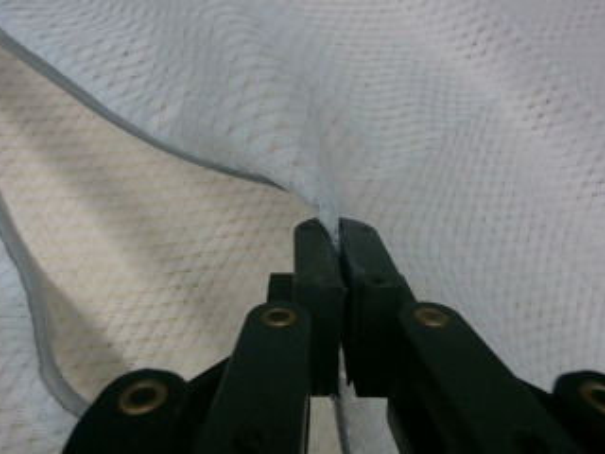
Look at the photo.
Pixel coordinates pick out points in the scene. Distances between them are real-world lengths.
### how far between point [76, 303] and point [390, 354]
14.0cm

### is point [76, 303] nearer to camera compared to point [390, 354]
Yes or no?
no

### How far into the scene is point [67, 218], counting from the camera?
Estimated at 17.4cm.

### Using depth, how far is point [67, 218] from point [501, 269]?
Straight line: 19.8cm.

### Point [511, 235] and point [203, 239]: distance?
Looks like 14.6cm.

